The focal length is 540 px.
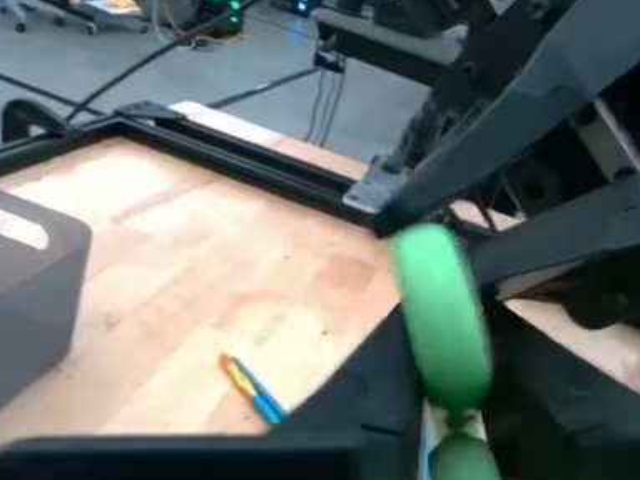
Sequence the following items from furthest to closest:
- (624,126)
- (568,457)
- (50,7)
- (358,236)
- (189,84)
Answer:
(50,7), (189,84), (358,236), (624,126), (568,457)

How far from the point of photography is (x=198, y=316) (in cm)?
41.7

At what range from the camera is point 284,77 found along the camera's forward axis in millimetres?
3852

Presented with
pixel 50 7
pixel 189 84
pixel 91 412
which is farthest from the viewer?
pixel 50 7

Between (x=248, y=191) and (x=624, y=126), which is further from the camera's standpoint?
(x=248, y=191)

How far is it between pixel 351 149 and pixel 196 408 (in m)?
2.61

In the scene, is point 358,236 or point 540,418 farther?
point 358,236

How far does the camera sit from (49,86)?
9.886ft

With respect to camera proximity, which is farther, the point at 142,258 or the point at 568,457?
the point at 142,258

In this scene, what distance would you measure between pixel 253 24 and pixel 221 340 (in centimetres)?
531.9

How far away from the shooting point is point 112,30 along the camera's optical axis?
164.18 inches

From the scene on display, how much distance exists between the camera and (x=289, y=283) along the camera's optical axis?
47.6cm

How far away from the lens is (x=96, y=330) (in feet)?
1.27

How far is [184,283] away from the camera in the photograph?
448 millimetres

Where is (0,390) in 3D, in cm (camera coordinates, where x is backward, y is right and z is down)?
(-31.2, -16.7, 7.9)

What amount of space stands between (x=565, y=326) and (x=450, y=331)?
0.49 m

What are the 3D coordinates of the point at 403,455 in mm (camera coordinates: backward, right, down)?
(-61, 10, 24)

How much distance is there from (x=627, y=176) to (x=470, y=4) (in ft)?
0.26

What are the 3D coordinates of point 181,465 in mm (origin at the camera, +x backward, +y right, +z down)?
(-37, -9, 15)

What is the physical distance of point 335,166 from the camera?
0.70m

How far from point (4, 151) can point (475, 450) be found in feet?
1.87

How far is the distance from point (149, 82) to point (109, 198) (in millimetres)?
2937

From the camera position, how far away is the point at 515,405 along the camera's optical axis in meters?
0.07
